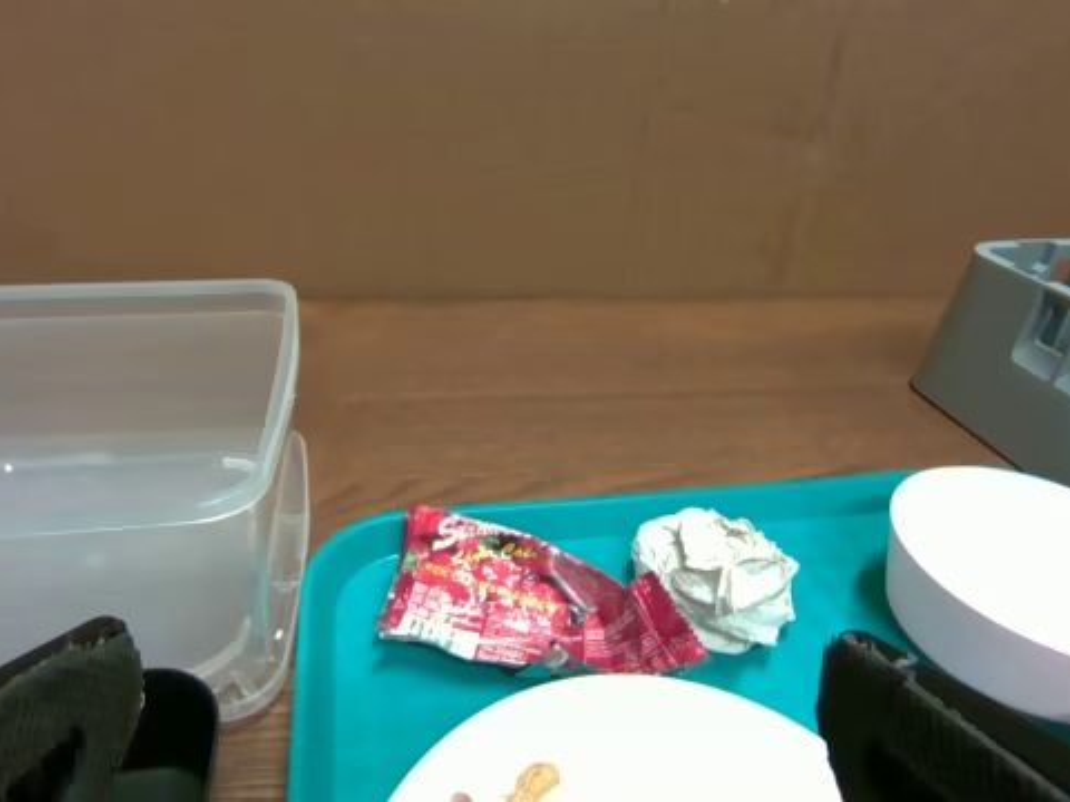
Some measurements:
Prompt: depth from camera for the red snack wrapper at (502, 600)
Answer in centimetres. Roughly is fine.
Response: 30

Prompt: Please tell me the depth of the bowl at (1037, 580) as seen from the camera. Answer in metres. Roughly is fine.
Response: 0.28

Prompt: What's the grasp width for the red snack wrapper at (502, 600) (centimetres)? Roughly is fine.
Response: 5

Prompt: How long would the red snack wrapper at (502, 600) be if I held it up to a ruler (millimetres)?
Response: 126

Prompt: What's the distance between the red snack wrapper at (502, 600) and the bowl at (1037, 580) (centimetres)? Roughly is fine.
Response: 21

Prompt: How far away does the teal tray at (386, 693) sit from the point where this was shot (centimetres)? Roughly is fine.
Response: 28

